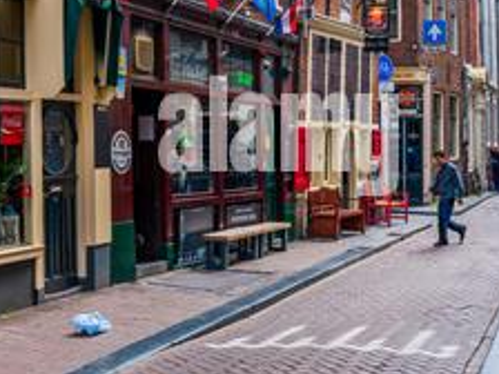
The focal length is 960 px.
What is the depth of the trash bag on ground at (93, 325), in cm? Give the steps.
Endpoints: (71, 328), (110, 322)
Actual size ~ 35.9 cm
Apparent size = sqrt((110 - 71)**2 + (328 - 322)**2) = 39 px
Depth = focal length * actual size / apparent size = 960 * 35.9 / 39 = 883.7 cm
